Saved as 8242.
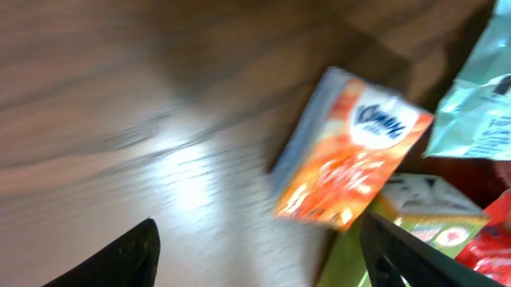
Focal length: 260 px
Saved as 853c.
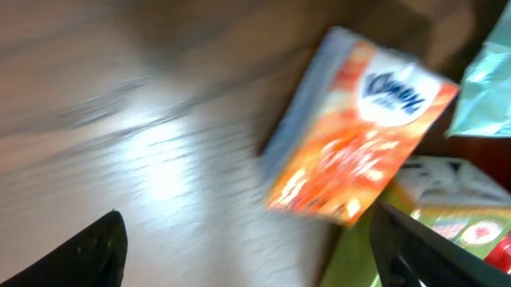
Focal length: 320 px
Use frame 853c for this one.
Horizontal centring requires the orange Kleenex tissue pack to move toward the left.
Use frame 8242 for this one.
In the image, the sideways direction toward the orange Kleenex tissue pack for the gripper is right.
